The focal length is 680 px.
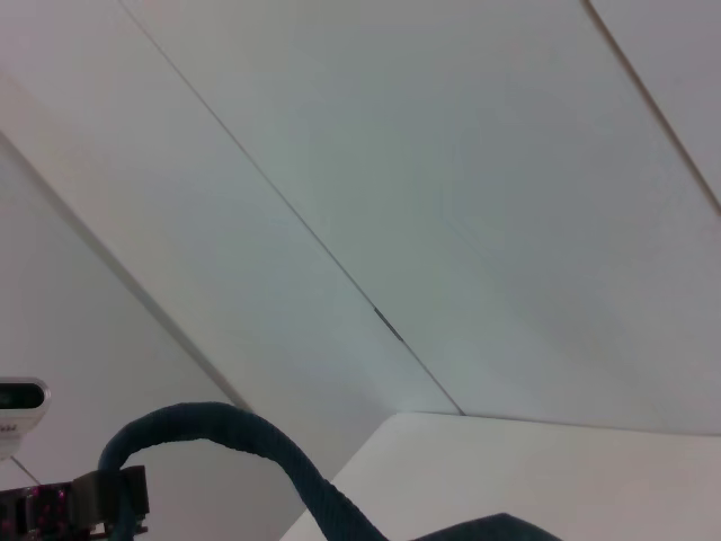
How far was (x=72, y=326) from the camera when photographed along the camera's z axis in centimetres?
134.0

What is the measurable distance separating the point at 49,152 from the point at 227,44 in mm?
721

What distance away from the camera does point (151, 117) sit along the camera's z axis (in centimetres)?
72.1

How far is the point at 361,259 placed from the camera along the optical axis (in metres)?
0.624

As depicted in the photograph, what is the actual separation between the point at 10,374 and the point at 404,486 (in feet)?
3.151

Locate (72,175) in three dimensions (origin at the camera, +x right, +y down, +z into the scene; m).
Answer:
(-0.481, -0.159, 1.120)

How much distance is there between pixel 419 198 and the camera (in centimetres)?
50.5

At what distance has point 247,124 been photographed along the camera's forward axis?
598 mm

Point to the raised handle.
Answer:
(225, 435)

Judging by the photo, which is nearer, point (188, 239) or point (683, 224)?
point (683, 224)

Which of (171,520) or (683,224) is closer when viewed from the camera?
(683,224)

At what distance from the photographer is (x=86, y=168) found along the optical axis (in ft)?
3.380

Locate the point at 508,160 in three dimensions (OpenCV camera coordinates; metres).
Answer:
(0.087, -0.069, 0.422)

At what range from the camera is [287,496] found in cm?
148.7

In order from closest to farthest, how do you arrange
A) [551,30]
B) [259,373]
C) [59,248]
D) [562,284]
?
[551,30] < [562,284] < [259,373] < [59,248]

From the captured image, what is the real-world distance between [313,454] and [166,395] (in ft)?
1.134

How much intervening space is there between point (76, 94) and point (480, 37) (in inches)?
24.12

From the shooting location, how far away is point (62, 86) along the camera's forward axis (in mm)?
836
